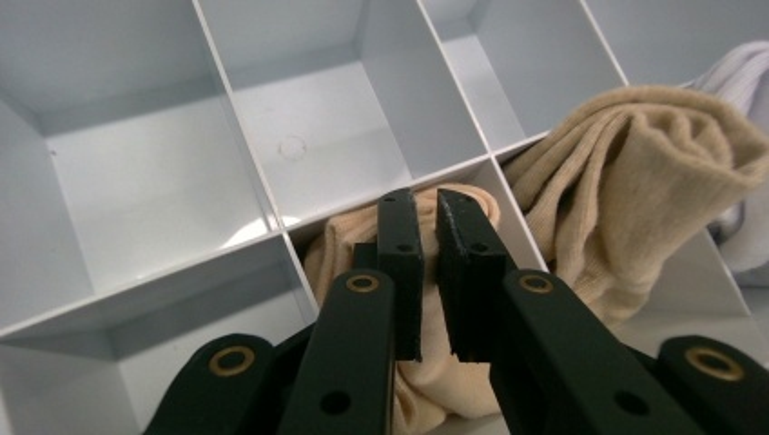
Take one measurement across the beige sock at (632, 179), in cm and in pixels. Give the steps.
Actual span ~ 4.4 cm
Opposite edges: (568, 118), (691, 234)
Apparent span = sqrt((691 - 568)**2 + (234 - 118)**2) = 169 px
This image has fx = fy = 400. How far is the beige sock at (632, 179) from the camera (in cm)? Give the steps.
Depth = focal length * actual span / apparent span = 400 * 4.4 / 169 = 10.4 cm
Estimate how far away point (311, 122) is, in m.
0.161
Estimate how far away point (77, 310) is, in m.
0.085
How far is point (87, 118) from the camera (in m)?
0.141
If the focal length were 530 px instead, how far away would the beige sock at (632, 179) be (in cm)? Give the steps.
Depth = focal length * actual span / apparent span = 530 * 4.4 / 169 = 13.8 cm
